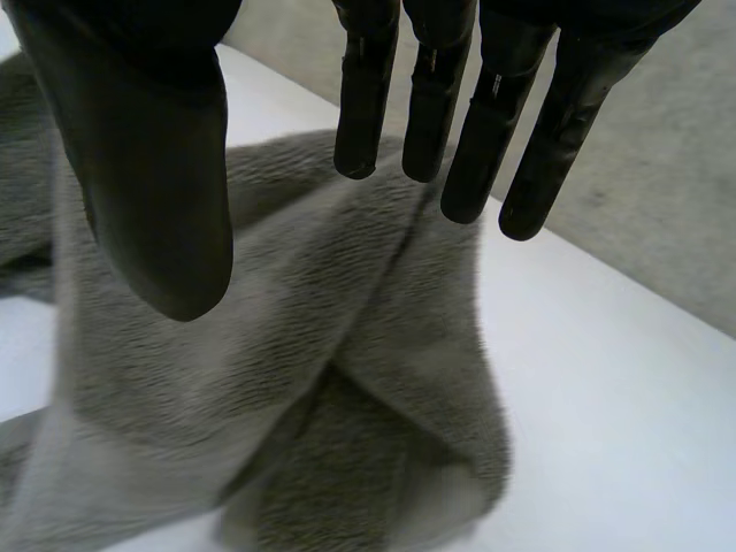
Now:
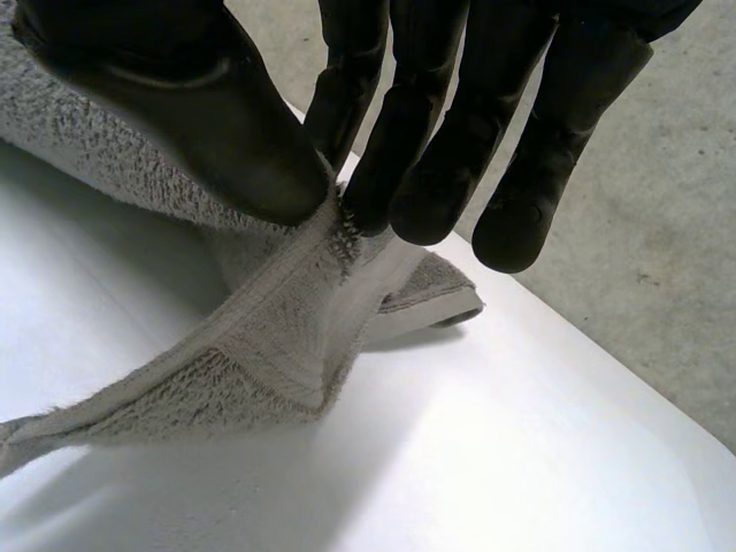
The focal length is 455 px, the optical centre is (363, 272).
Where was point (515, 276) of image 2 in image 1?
[617, 267]
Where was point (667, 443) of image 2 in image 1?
out of view
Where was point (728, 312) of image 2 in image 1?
out of view
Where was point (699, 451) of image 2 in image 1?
out of view
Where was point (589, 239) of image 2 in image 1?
[697, 222]
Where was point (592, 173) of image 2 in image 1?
[694, 152]
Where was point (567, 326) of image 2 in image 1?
[681, 314]
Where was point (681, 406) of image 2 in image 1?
out of view
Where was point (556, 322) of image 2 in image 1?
[668, 312]
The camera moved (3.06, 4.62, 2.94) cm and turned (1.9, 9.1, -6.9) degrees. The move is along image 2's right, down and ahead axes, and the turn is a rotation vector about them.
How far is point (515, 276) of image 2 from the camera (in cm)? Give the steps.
Match in image 1: (617, 267)
Lens distortion: small
Corrected for the turn = (617, 267) rotated by (-1.9, -9.1, 6.9) degrees = (528, 306)
Parallax in y = 306 − 276 = 30 px
Pixels from centre = 306 − 272 = 34 px
Depth = (focal length × move down − pixels from centre × move ahead) / parallax = (455 × 4.62 − 34 × 2.94) / 30 = (2102.1 − 99.96) / 30 = 2002.14 / 30 = 66.7 cm
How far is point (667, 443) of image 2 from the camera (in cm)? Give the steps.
Match in image 1: out of view, so can't triangulate
Depth ≈ 45.8 cm
